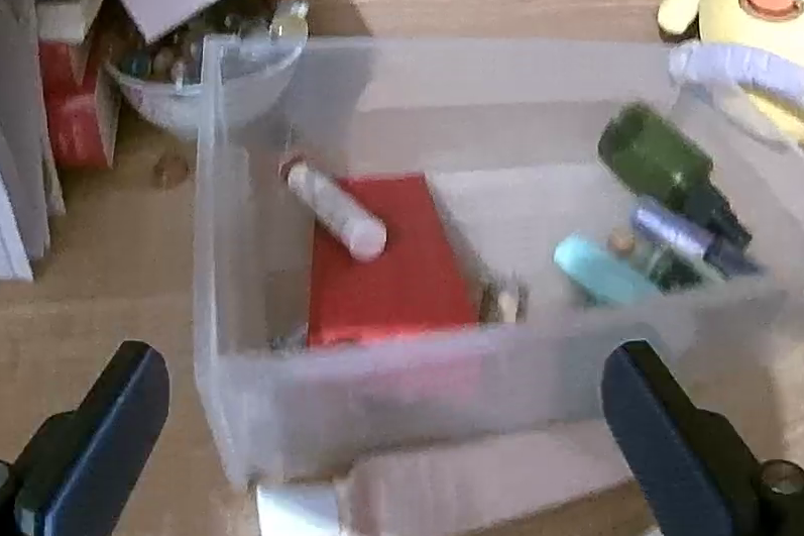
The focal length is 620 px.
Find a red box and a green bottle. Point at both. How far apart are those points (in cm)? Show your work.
Red box: pixel (387, 258), depth ~ 23.4 cm
Green bottle: pixel (660, 152), depth ~ 29.2 cm
Offset across the image ~ 14.4 cm
Depth offset = 29.2 - 23.4 = 5.8 cm
Distance = sqrt(offset across the image**2 + depth offset**2) = sqrt(14.4**2 + 5.8**2) = 15.5 cm
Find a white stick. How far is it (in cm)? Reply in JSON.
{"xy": [337, 208], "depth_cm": 24.5}
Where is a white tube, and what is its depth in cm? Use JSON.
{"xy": [387, 501], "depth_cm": 17.9}
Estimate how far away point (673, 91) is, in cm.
32.4
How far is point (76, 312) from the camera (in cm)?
23.3
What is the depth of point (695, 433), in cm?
7.9
